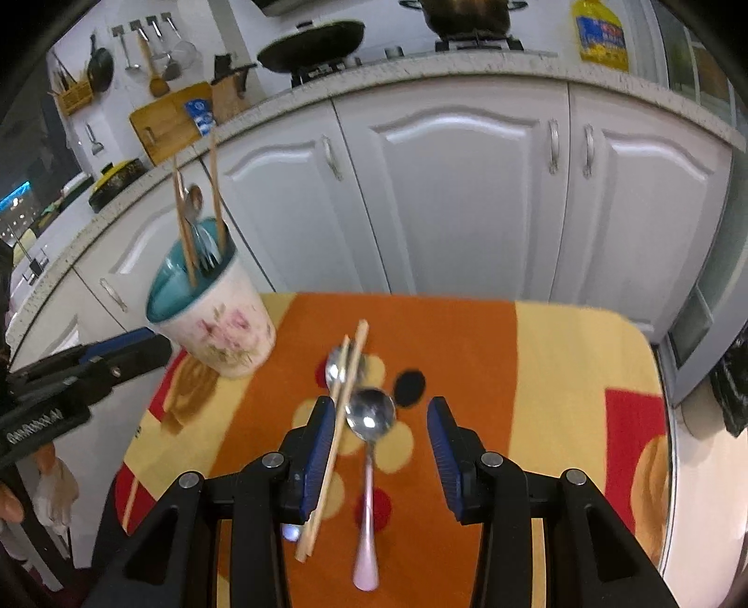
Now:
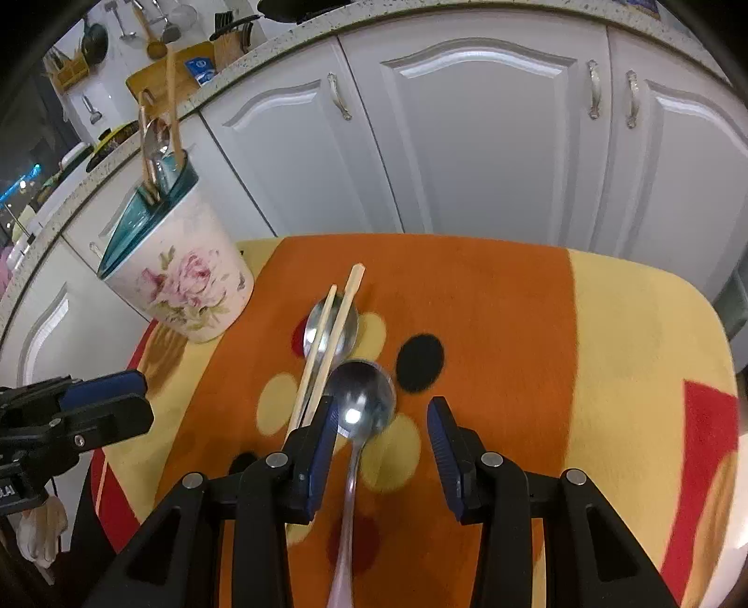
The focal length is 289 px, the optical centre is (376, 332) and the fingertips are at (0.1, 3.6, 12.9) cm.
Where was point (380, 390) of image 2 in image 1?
[385, 405]
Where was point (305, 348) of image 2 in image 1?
[328, 381]
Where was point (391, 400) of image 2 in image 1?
[392, 411]
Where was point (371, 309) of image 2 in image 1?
[373, 352]
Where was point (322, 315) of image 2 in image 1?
[340, 358]
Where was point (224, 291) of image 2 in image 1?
[258, 338]
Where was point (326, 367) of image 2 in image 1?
[346, 393]
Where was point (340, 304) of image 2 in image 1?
[352, 349]
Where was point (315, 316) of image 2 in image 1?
[334, 358]
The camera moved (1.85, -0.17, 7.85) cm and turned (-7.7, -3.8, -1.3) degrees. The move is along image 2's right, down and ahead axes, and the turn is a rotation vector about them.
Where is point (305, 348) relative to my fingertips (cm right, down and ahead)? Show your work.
Match in image 1: (328, 381)
Lens distortion: small
Without the rotation = (328, 381) rotated by (7.7, 3.8, 1.3) degrees = (347, 341)
Parallax in x = 347 - 305 = 42 px
Pixels from centre = 347 - 376 = -29 px
Depth = (focal length · move right - pixels from centre · move ahead) / parallax = (289 · 1.85 - (-29) · 7.85) / 42 = (534.65 - (-227.65)) / 42 = 762.3 / 42 = 18.1 cm
Right of the camera = (x - centre x) · depth / focal length = (305 - 376) · 18.1 / 289 = -4.4 cm
Down from the camera = (y - centre y) · depth / focal length = (348 - 332) · 18.1 / 289 = 1.0 cm
From the fingertips = (right, down, depth) - fingertips = (-4.4, 1.0, 18.1) - (0.1, 3.6, 12.9) = (-4.5, -2.6, 5.2) cm
Between the fingers? no
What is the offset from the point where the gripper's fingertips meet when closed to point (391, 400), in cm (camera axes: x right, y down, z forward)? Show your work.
Match in image 1: (392, 411)
Lens distortion: too large to triangulate
Depth by eye ≈ 14.2 cm
Right of the camera = (x - centre x) · depth / focal length = (391 - 376) · 14.2 / 289 = 0.7 cm
Down from the camera = (y - centre y) · depth / focal length = (400 - 332) · 14.2 / 289 = 3.3 cm
From the fingertips = (right, down, depth) - fingertips = (0.7, 3.3, 14.2) - (0.1, 3.6, 12.9) = (0.6, -0.3, 1.3) cm
Between the fingers? maybe
